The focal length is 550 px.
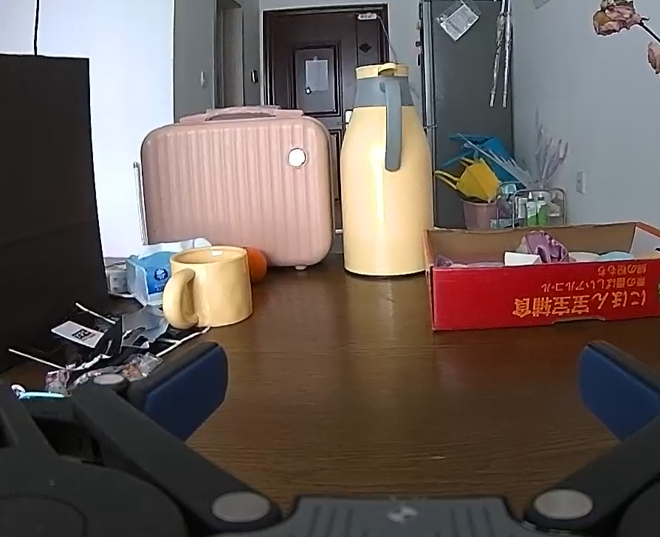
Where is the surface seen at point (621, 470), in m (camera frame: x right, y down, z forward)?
(0.039, 0.029, 0.065)

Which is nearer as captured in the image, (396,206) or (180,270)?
(180,270)

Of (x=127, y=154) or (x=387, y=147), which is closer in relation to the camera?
(x=387, y=147)

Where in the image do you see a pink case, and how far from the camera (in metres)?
(237, 187), 0.834 metres

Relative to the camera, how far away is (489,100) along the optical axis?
3209 millimetres

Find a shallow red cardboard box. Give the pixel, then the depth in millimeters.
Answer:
(568, 300), 549 millimeters

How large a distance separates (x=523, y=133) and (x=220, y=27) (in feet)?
8.11

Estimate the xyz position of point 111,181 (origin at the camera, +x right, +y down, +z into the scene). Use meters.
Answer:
(-1.290, -0.478, 3.039)

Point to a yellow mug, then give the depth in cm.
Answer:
(210, 285), 62.2 cm

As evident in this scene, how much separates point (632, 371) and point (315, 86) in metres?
5.15

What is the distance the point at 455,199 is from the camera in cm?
333.5

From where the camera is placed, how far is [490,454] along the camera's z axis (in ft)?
1.14

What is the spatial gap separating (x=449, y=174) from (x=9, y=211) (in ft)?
9.55

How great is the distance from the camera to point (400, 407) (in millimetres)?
428

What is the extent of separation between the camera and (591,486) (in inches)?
2.47

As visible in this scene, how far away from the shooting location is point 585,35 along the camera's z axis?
1856 millimetres

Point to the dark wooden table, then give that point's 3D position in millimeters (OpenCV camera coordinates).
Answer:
[379, 381], at (42, 99, 477)

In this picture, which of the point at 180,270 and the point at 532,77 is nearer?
the point at 180,270

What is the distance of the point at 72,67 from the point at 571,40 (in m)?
2.11

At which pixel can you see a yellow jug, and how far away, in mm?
(385,173), 768 mm

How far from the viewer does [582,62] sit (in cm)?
194.5

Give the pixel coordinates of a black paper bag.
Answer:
[14,195]

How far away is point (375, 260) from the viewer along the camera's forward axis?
804mm
